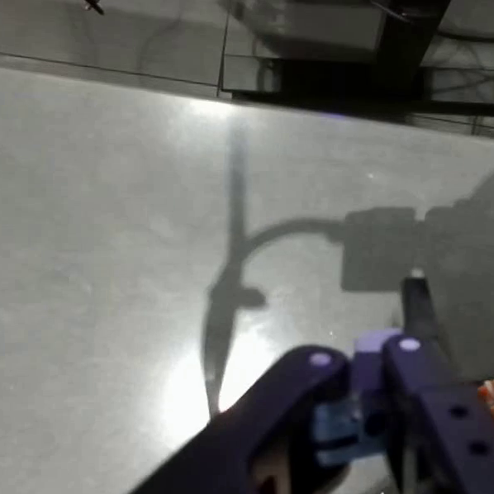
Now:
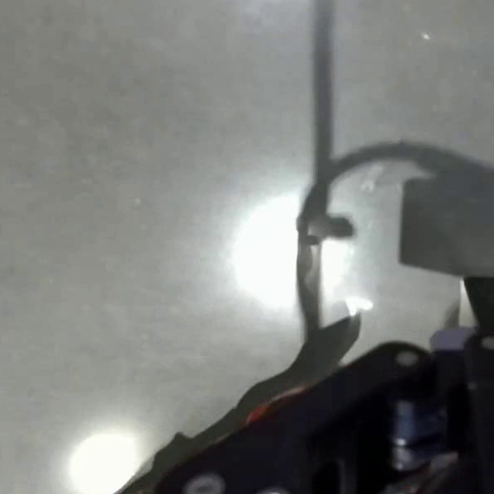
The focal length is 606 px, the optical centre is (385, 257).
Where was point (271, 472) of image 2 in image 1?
on the gripper
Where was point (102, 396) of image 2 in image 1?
out of view
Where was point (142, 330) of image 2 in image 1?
out of view
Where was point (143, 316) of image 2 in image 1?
out of view
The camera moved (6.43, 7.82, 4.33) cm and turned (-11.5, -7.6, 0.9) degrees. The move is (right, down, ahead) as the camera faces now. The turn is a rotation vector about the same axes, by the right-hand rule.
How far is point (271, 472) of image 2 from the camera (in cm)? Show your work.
Same point in image 1: it moves with the camera, so can't triangulate
Depth ≈ 8.8 cm
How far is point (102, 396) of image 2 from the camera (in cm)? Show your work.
Same point in image 1: out of view, so can't triangulate
Depth ≈ 23.3 cm
